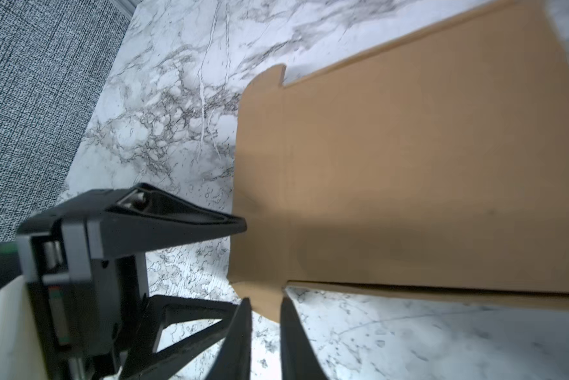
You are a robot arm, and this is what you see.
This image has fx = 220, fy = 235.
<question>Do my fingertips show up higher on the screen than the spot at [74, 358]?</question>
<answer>yes</answer>
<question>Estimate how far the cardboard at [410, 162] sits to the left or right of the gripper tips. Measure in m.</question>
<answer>right by 0.094</answer>
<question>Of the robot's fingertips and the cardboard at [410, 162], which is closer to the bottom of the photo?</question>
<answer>the robot's fingertips</answer>
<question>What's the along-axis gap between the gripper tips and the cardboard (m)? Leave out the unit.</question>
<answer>0.075</answer>
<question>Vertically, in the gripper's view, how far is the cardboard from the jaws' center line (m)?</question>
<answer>up by 0.038</answer>
